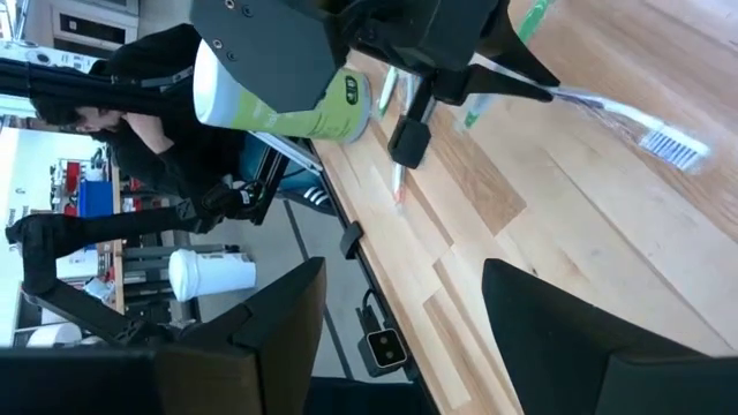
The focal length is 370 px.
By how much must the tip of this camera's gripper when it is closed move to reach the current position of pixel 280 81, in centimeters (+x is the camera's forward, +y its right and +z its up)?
(9.1, -5.8, 8.7)

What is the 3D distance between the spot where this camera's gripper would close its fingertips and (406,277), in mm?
369

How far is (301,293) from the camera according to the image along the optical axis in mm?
80

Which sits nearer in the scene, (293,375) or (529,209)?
(293,375)

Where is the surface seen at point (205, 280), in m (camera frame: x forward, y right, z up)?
(3.050, -1.332, -0.584)

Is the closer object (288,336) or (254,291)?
(288,336)

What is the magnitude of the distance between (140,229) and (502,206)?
66.3 cm

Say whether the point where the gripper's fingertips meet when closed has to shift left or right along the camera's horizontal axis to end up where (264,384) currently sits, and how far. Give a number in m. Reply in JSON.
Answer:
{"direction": "left", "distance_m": 0.028}

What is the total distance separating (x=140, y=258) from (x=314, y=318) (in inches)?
144.59

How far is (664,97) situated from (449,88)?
0.494 feet

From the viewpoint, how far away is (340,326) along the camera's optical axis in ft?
7.48

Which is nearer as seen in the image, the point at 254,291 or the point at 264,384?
the point at 264,384

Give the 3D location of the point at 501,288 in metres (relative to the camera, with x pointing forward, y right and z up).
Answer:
(0.091, 0.032, -0.019)

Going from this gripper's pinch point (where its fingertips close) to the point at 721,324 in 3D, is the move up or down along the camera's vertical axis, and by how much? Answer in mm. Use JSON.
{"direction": "down", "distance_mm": 54}

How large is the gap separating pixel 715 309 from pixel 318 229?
2.33m

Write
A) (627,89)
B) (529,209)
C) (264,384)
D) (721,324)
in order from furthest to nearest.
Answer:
1. (529,209)
2. (627,89)
3. (721,324)
4. (264,384)

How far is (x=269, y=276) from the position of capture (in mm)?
3137

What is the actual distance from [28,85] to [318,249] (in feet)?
6.81

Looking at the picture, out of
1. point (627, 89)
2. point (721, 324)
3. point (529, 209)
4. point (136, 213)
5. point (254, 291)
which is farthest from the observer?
point (254, 291)

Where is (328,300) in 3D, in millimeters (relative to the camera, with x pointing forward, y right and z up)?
(2394, -261, -582)

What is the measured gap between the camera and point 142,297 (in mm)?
3213

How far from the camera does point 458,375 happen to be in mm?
403

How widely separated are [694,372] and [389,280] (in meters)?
0.46

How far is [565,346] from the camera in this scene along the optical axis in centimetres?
6.7

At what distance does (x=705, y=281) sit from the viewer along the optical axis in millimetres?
241

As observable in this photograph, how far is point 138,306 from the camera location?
3.19 metres

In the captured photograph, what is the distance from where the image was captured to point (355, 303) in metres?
2.15
